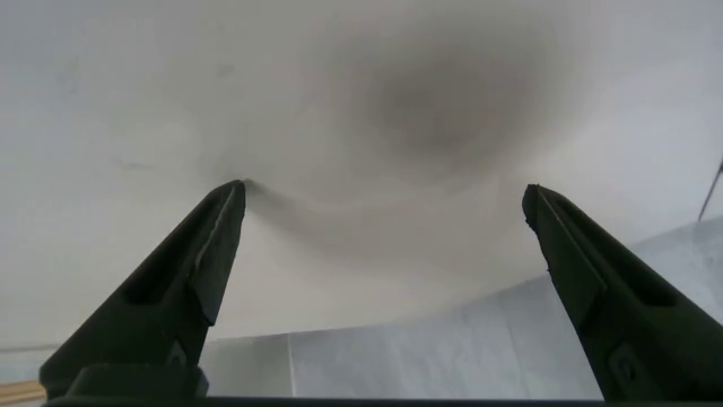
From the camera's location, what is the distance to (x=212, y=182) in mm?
134
